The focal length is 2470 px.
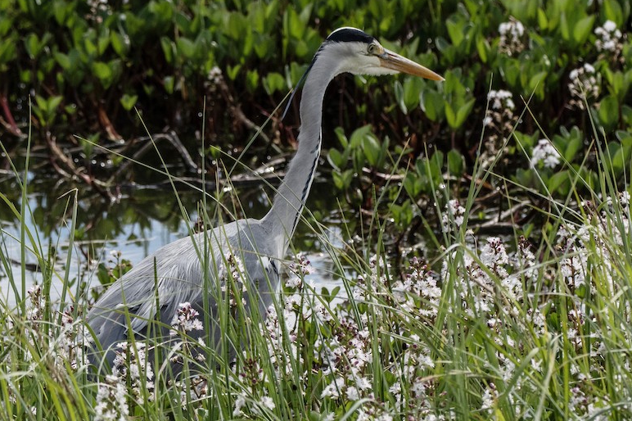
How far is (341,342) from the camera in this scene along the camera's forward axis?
693 cm

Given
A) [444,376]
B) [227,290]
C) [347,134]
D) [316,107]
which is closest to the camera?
[444,376]

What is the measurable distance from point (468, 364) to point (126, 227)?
574 cm

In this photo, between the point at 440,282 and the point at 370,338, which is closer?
the point at 370,338

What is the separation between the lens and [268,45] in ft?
42.1

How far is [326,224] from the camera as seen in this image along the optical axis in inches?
449

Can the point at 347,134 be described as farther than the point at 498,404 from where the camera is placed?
Yes

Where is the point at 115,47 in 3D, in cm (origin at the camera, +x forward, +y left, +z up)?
(1318, 107, 87)

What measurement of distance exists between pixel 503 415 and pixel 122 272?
3.86 m

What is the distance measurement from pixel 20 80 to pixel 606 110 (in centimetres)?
417

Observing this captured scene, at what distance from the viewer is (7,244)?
446 inches

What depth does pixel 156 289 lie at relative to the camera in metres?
6.03

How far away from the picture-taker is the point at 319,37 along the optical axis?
13171 mm

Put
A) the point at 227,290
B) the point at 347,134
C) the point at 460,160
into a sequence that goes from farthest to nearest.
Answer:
1. the point at 347,134
2. the point at 460,160
3. the point at 227,290

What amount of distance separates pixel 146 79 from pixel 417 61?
2158 millimetres

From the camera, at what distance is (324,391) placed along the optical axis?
243 inches

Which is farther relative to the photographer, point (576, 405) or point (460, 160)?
point (460, 160)

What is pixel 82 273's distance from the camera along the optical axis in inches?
288

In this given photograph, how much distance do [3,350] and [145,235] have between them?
4.92 metres

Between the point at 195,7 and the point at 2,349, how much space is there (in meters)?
7.23

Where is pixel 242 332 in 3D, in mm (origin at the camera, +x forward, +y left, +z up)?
(6710, 199, -330)

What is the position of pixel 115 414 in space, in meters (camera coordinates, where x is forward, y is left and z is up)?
(5.59, 0.45, -0.46)

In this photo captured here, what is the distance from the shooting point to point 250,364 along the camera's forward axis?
6273 millimetres
